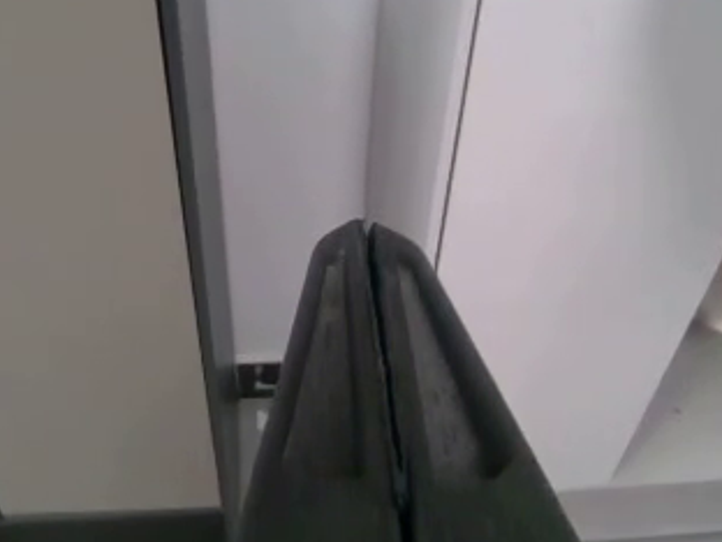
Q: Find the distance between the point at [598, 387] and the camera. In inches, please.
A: 30.9
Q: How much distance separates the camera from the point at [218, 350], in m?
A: 0.706
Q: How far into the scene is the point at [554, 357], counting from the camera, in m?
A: 0.737
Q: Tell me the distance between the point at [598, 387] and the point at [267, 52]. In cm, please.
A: 48.2
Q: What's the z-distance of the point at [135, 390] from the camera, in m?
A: 0.685
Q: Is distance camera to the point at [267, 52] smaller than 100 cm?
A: yes
